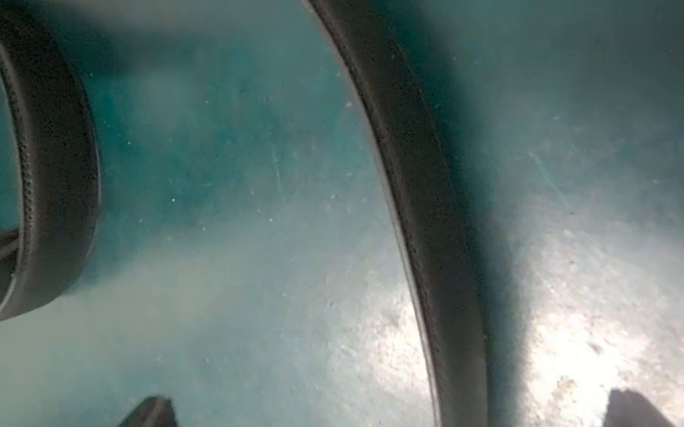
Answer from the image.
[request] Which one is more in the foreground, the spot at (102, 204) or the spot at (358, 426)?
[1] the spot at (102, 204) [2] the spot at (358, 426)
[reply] 2
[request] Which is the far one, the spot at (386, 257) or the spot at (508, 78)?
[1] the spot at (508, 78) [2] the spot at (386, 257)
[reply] 2
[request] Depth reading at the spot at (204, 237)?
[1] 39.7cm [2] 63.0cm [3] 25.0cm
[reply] 3
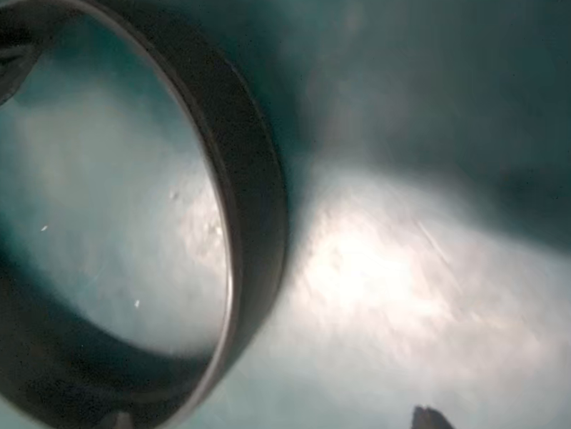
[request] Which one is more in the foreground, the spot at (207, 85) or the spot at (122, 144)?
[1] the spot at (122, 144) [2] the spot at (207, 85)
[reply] 2
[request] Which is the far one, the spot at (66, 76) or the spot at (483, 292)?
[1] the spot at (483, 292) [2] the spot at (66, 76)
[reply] 2
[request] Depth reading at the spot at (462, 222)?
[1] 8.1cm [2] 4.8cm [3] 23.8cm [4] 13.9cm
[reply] 4
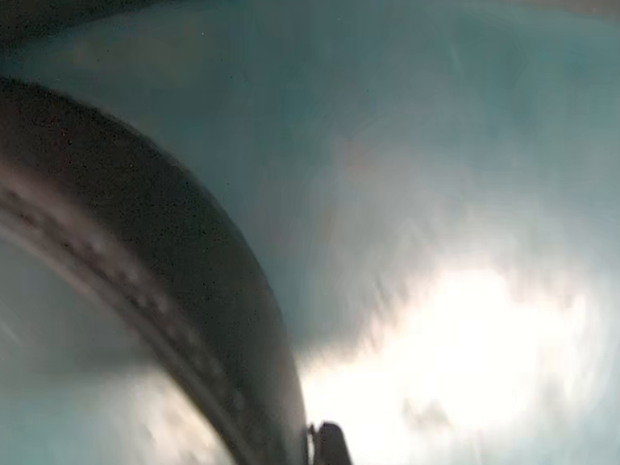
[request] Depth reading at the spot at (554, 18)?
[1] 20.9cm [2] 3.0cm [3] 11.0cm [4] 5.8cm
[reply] 3
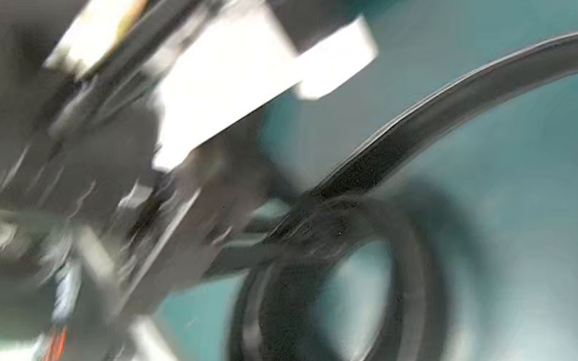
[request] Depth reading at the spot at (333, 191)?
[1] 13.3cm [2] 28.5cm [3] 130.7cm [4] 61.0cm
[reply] 2
